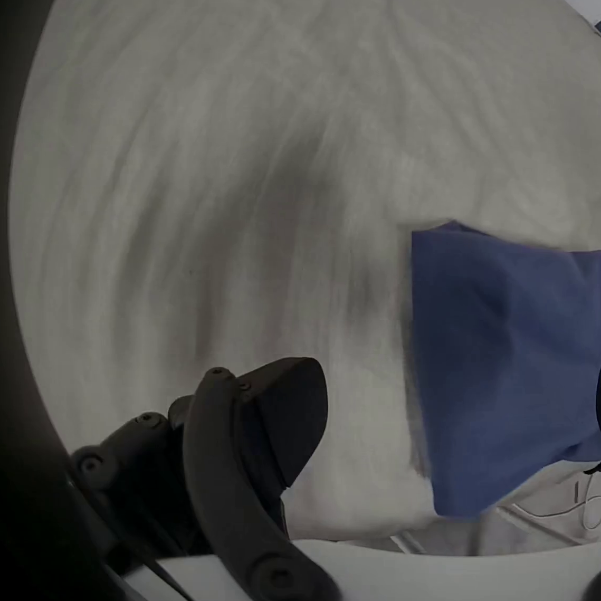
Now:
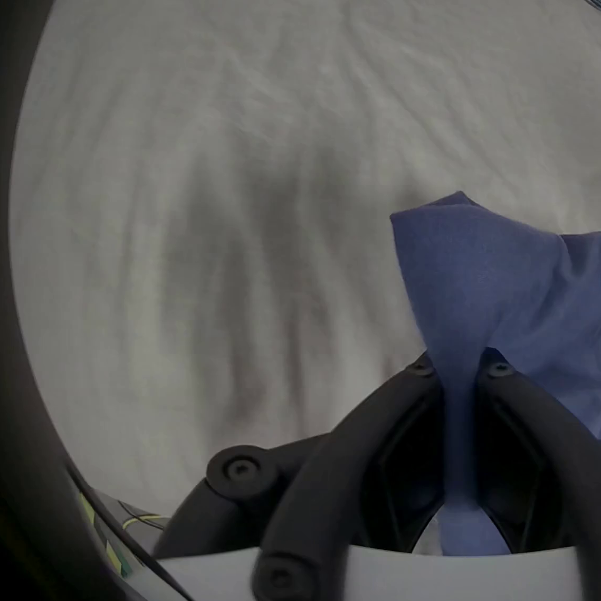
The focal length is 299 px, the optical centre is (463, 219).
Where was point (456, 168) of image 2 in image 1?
[477, 162]
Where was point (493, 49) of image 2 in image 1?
[518, 63]
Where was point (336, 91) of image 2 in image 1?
[371, 66]
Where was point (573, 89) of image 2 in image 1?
[586, 116]
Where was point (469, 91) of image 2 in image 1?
[494, 96]
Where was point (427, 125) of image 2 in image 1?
[453, 117]
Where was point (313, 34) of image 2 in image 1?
[355, 9]
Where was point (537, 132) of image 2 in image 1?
[552, 147]
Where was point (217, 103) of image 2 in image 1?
[250, 49]
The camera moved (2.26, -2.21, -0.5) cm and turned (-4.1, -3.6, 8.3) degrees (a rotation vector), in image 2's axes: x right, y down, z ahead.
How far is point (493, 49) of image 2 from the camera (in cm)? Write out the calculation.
Same point in image 1: (518, 63)
Lens distortion: too large to triangulate
Depth ~ 33.0 cm
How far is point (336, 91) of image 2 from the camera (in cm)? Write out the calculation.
Same point in image 1: (371, 66)
Lens distortion: too large to triangulate
Depth ~ 20.2 cm
